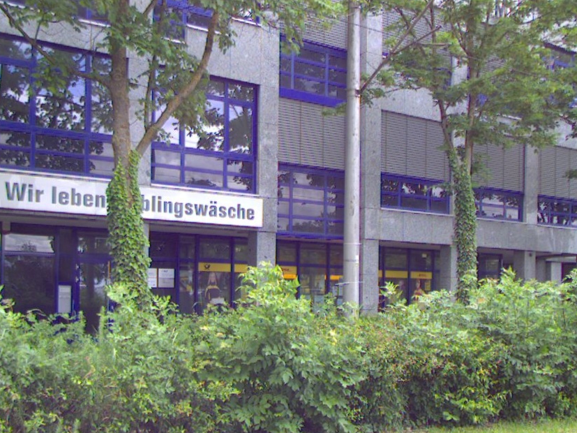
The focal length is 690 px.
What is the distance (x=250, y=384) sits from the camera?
6574 mm

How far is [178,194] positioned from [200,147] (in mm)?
1490

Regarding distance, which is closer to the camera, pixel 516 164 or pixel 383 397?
pixel 383 397

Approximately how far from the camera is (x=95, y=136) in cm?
1567

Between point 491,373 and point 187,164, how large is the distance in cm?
1058

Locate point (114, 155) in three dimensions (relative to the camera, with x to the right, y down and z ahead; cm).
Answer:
(-293, -99, 1138)

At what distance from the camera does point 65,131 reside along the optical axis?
1527 cm

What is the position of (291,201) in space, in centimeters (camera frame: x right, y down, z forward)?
(3, -39, 1962)

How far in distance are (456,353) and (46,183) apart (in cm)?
1009

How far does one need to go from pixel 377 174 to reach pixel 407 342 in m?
14.3

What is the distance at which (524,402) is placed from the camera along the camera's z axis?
8245mm

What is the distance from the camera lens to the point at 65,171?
15.0 meters

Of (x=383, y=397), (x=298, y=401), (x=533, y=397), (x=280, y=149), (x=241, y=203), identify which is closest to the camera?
(x=298, y=401)

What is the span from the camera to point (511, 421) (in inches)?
312

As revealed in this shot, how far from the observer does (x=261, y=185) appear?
1834 cm

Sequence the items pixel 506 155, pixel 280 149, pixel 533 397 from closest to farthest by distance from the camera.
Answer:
pixel 533 397, pixel 280 149, pixel 506 155

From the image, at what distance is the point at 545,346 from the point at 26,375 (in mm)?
6208

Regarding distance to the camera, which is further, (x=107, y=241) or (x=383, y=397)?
(x=107, y=241)

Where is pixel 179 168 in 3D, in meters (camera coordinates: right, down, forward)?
(-2.71, -1.14, 16.98)

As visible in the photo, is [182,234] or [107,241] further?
[182,234]

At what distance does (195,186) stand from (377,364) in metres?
10.7

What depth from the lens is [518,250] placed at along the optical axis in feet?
82.1

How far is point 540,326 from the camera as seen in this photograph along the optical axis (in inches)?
338
